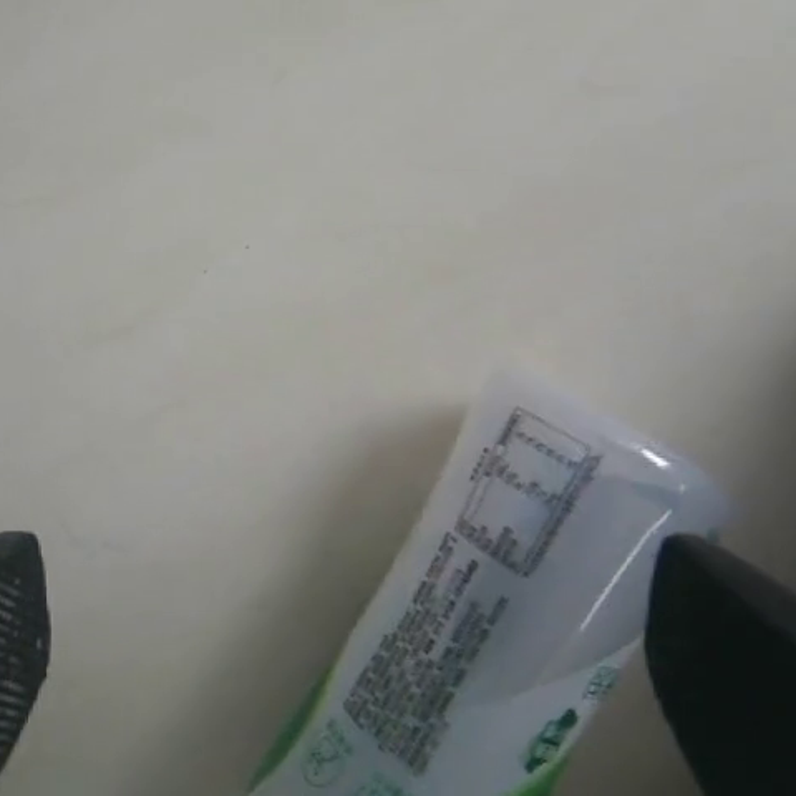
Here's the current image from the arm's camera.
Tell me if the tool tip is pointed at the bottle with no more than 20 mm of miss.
No
